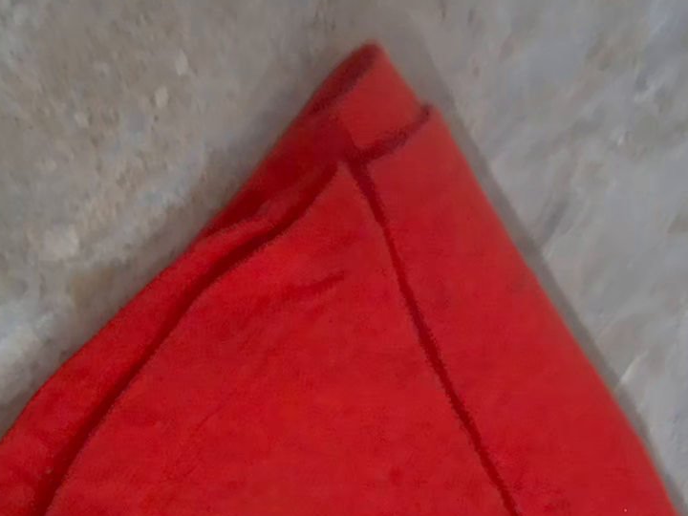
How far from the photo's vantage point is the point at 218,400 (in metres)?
0.143

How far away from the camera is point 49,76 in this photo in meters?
0.108

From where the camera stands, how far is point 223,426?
0.479 ft

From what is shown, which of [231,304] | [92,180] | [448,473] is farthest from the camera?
[448,473]

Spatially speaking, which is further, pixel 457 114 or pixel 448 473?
pixel 448 473

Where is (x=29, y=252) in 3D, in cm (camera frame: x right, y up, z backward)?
(-6.0, 0.1, -11.3)

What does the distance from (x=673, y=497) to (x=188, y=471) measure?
0.205m

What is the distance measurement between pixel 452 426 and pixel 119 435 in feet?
0.318

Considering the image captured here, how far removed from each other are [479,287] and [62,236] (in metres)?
0.108

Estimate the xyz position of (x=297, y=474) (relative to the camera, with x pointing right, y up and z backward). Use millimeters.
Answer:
(-13, -51, -161)

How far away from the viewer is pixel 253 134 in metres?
0.135

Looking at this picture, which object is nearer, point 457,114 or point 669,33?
point 457,114

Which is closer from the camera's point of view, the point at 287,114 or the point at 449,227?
the point at 287,114

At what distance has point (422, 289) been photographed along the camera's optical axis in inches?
6.66

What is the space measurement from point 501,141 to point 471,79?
19 millimetres

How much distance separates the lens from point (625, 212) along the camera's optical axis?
212 millimetres

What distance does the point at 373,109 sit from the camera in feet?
0.478

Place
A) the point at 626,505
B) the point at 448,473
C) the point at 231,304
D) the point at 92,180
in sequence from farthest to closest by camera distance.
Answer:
the point at 626,505
the point at 448,473
the point at 231,304
the point at 92,180

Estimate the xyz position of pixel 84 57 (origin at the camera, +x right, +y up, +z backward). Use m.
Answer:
(-0.048, 0.034, -0.111)

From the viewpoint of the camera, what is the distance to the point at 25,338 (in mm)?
116

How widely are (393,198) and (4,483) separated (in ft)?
0.331

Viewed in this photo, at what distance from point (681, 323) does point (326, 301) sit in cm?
14.7

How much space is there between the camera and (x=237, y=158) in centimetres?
13.4
